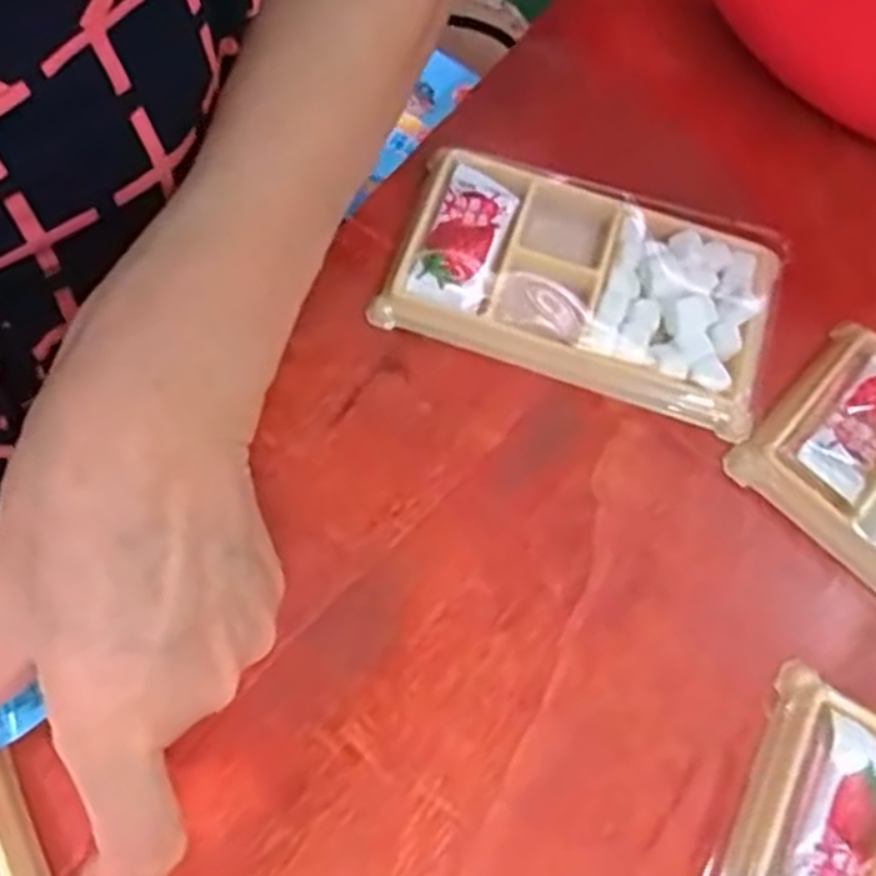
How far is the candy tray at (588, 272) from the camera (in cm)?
32.2
